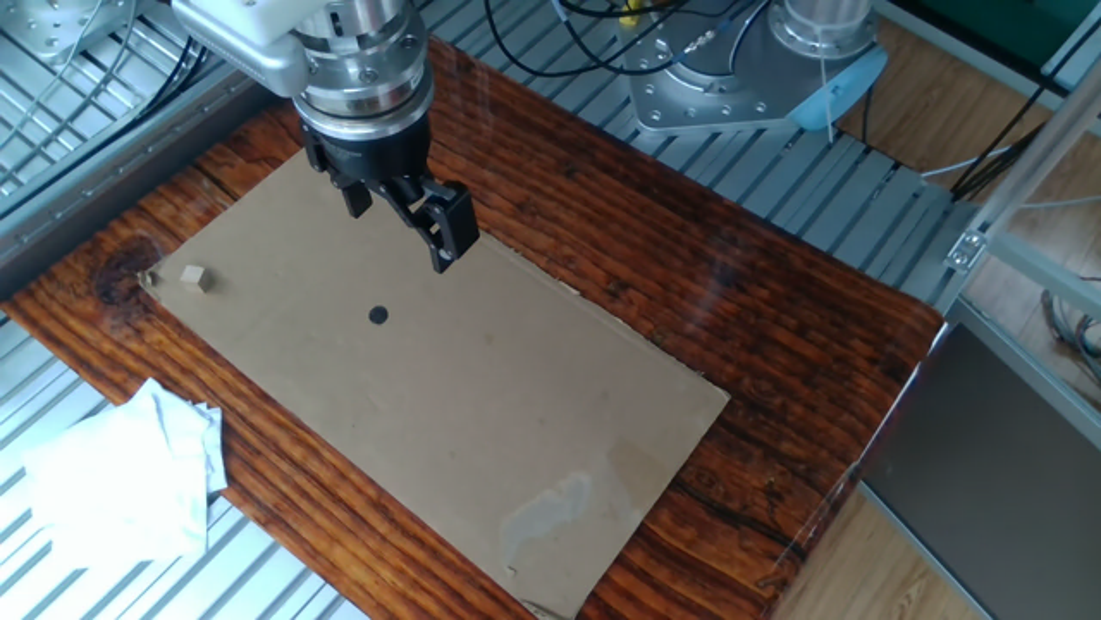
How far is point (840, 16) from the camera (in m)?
0.785
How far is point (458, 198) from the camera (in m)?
0.546
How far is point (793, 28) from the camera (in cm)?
82.6
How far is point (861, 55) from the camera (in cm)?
83.5
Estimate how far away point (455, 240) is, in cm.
56.5
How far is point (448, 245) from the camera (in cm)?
57.2
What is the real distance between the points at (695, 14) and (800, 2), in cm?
16.2
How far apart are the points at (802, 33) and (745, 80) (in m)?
0.117
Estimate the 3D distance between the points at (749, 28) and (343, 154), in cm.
56.5
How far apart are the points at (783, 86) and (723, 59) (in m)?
0.092
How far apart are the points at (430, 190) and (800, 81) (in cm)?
50.5
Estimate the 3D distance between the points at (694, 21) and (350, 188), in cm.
51.5
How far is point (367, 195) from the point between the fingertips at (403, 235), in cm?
4.5
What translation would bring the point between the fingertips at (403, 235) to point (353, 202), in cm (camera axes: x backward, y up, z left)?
0.5, 2.6, 3.9
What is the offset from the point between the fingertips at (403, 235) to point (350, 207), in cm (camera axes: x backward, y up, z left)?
0.2, 2.2, 4.3
